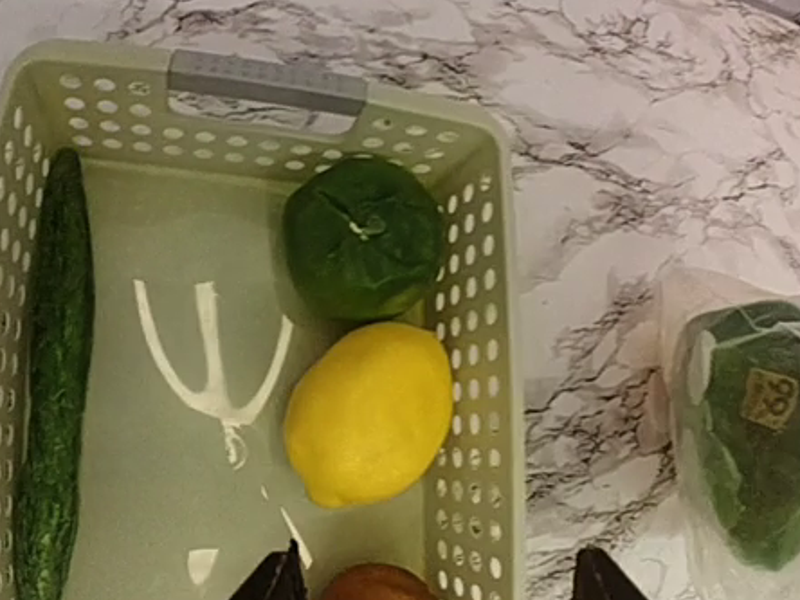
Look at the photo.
I'd like the distance from the camera to the yellow fruit near 370,409. Report lengths in cm. Format: JSON -> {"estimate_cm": 23.1}
How wide does the hand have to open to take the yellow fruit near 370,409? Report lengths in cm. Format: JSON -> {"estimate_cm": 7.0}
Distance of the basket near 193,139 from the lens? Report lengths in cm. Format: JSON -> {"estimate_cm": 25.4}
